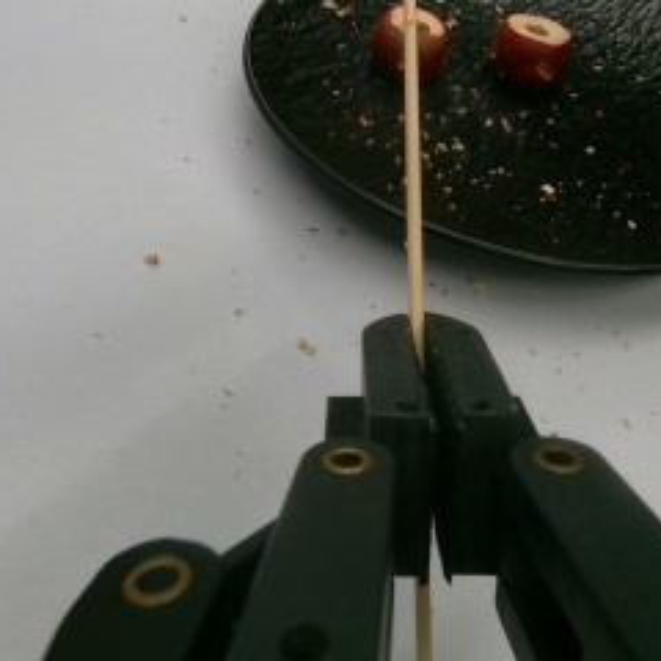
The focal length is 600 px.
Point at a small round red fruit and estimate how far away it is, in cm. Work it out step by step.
Pixel: (532, 39)
Edges: (493, 36), (565, 65)
Span in the image = √((565 − 493)² + (65 − 36)²) = 78 px
True span ≈ 3.0 cm
Depth = focal length × true span ÷ span in the image = 600 × 3.0 ÷ 78 = 23.1 cm
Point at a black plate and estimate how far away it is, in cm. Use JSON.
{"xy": [634, 172], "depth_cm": 21.2}
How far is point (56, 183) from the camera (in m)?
0.19
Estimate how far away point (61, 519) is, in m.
0.13
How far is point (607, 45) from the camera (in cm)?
26.4
